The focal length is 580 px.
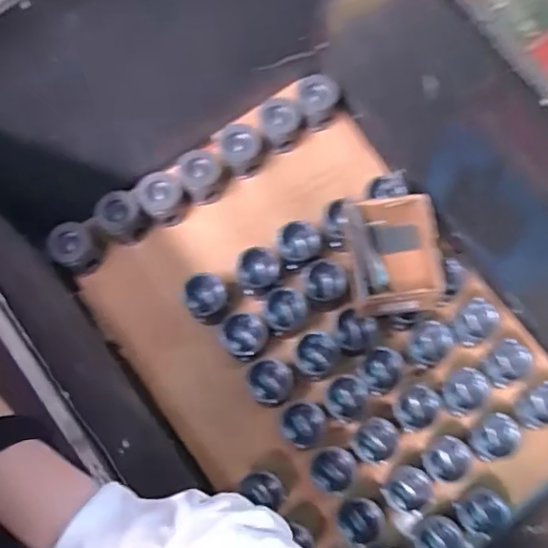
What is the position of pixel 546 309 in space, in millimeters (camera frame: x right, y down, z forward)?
(565, 76, 1156)

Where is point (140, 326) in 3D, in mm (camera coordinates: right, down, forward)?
(-257, 113, 1177)

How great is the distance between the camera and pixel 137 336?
1176 mm

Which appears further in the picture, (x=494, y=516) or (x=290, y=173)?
(x=290, y=173)

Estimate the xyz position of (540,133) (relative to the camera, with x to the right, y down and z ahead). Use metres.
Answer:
(0.396, -0.202, 0.871)

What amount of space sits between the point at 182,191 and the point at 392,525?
78.2 cm

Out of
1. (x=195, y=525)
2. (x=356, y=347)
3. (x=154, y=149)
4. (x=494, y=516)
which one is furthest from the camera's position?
(x=154, y=149)

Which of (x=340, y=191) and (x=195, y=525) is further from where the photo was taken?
(x=340, y=191)

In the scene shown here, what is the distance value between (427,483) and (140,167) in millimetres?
838

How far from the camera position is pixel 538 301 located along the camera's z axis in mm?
1166

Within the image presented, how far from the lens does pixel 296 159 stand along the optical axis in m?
1.30

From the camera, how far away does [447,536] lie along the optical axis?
3.151 feet

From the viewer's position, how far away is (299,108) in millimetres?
1295

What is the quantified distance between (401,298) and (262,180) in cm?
43.4

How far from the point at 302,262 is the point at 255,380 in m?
0.26

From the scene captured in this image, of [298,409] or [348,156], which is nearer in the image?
[298,409]

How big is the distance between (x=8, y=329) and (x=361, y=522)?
661 mm

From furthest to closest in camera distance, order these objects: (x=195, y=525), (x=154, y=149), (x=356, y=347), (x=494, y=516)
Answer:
(x=154, y=149), (x=356, y=347), (x=494, y=516), (x=195, y=525)

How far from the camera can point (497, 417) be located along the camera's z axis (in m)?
1.02

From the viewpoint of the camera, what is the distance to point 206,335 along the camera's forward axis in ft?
3.84

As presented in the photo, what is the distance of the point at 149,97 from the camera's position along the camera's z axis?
1.24 metres

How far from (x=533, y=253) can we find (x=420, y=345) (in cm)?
30.0

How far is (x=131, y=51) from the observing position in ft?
3.85
